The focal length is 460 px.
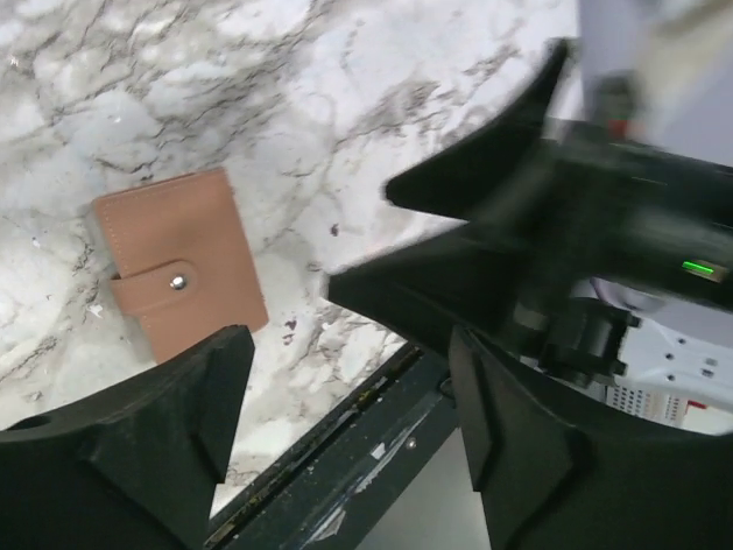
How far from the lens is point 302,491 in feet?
1.254

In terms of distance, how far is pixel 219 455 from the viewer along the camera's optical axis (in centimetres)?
12.2

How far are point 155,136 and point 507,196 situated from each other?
0.203 metres

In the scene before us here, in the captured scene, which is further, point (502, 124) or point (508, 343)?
point (502, 124)

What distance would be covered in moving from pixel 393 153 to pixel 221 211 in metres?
0.171

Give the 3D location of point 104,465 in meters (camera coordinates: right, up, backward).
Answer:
(-0.041, -0.030, -0.070)

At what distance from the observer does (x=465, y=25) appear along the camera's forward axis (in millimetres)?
422

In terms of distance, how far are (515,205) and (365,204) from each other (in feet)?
0.785

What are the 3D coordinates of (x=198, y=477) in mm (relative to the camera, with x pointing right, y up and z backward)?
(-40, -48, -108)

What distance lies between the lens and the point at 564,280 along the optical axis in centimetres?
14.4

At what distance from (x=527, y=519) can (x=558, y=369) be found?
41.4 cm

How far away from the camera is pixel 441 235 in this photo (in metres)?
0.168

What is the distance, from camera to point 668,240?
0.166m

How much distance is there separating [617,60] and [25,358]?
0.683 meters

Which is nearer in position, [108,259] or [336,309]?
[108,259]

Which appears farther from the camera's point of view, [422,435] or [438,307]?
[422,435]

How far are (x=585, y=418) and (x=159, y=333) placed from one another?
23.9 cm

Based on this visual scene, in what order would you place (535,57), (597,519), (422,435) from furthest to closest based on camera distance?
(535,57), (422,435), (597,519)

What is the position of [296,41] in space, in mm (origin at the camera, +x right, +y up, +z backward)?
(-47, 156, -306)

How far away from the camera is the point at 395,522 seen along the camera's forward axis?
476 millimetres

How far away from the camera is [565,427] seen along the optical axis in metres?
0.069

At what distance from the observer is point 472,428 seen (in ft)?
0.425

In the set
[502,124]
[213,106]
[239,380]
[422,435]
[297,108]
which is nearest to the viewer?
[239,380]
